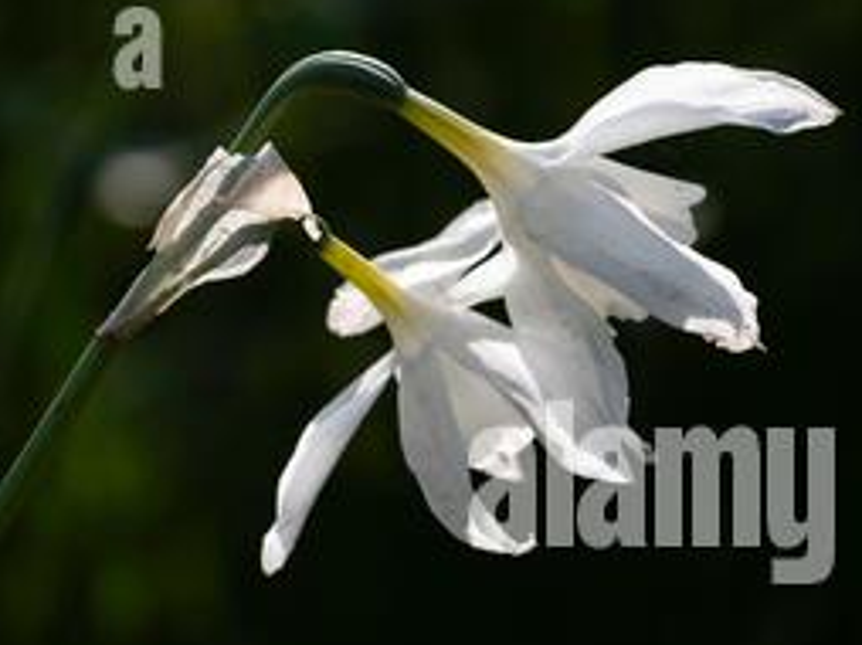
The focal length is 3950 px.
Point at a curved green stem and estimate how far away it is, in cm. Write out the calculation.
Pixel: (320, 79)
Edge pixels: (229, 147), (388, 66)
Size in the image = sqrt((388 - 229)^2 + (147 - 66)^2) = 178 px
Physical size: about 2.3 cm
Distance = focal length * physical size / size in the image = 3950 * 2.3 / 178 = 51.0 cm
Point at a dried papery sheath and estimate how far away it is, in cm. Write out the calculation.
Pixel: (212, 232)
Edge pixels: (100, 334), (283, 164)
Size in the image = sqrt((283 - 100)^2 + (334 - 164)^2) = 250 px
Physical size: about 3.2 cm
Distance = focal length * physical size / size in the image = 3950 * 3.2 / 250 = 50.6 cm
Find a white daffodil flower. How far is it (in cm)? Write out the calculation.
Pixel: (619, 205)
Edge pixels: (493, 276), (826, 100)
Size in the image = sqrt((826 - 493)^2 + (276 - 100)^2) = 377 px
Physical size: about 5.1 cm
Distance = focal length * physical size / size in the image = 3950 * 5.1 / 377 = 53.4 cm
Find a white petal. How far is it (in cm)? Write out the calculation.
Pixel: (694, 106)
Edge pixels: (558, 140), (826, 100)
Size in the image = sqrt((826 - 558)^2 + (140 - 100)^2) = 271 px
Physical size: about 3.7 cm
Distance = focal length * physical size / size in the image = 3950 * 3.7 / 271 = 53.9 cm
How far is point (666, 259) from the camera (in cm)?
52.2
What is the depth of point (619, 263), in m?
0.523
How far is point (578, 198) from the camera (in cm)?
53.4
